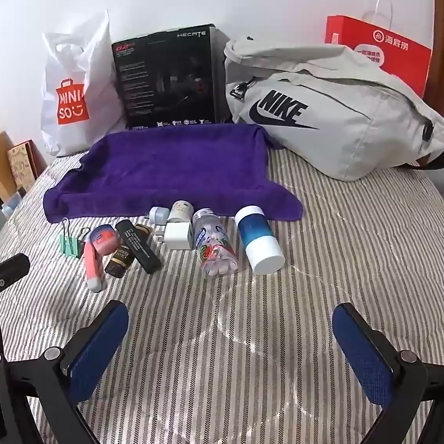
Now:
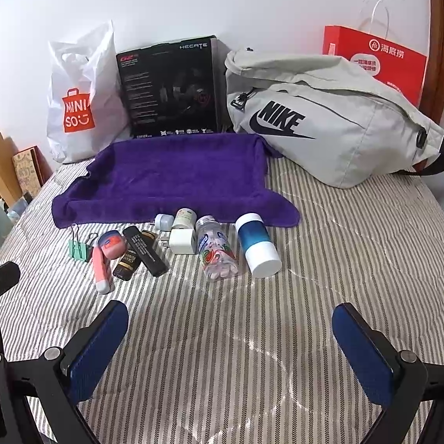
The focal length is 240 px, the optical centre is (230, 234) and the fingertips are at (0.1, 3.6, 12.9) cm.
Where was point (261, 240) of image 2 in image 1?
[263, 235]
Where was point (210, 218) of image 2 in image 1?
[208, 211]
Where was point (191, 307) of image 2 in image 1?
[188, 306]
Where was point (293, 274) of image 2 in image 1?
[297, 271]
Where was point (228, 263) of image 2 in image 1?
[227, 259]
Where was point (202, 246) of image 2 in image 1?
[199, 241]
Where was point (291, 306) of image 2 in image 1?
[295, 305]
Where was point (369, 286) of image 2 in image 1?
[375, 284]
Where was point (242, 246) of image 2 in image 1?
[242, 241]
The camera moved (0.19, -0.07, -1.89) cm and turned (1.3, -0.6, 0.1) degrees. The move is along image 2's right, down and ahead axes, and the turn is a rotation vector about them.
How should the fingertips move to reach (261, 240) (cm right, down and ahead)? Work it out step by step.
In image 1: (263, 235)
Lens distortion: small
Corrected for the turn = (263, 235) rotated by (-1.3, 0.6, -0.1) degrees = (266, 240)
Shift in x = 266 − 261 = 5 px, too small to triangulate
Estimated depth ≈ 26.8 cm
Right of the camera = (x − centre x) × depth / focal length = (261 − 230) × 26.8 / 240 = 3.5 cm
Down from the camera = (y − centre y) × depth / focal length = (240 − 234) × 26.8 / 240 = 0.7 cm
From the fingertips = (right, down, depth) − fingertips = (3.5, 0.7, 26.8) − (0.1, 3.6, 12.9) = (3.4, -2.9, 13.9) cm
Between the fingers? no
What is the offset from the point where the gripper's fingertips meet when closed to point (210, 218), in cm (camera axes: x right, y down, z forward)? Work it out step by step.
In image 1: (208, 211)
Lens distortion: small
Corrected for the turn = (208, 211) rotated by (-1.3, 0.6, -0.1) degrees = (211, 217)
Shift in x = 211 − 210 = 1 px, too small to triangulate
Estimated depth ≈ 30.4 cm
Right of the camera = (x − centre x) × depth / focal length = (210 − 230) × 30.4 / 240 = -2.5 cm
Down from the camera = (y − centre y) × depth / focal length = (218 − 234) × 30.4 / 240 = -2.0 cm
From the fingertips = (right, down, depth) − fingertips = (-2.5, -2.0, 30.4) − (0.1, 3.6, 12.9) = (-2.6, -5.6, 17.5) cm
Between the fingers? no
